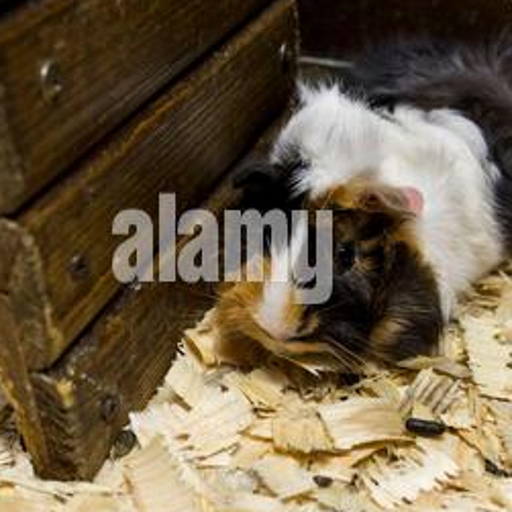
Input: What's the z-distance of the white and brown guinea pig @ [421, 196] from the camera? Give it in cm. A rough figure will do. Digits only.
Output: 69
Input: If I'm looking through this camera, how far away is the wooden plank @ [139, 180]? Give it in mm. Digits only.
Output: 638
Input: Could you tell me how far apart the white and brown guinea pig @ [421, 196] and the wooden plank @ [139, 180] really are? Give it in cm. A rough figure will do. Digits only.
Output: 14
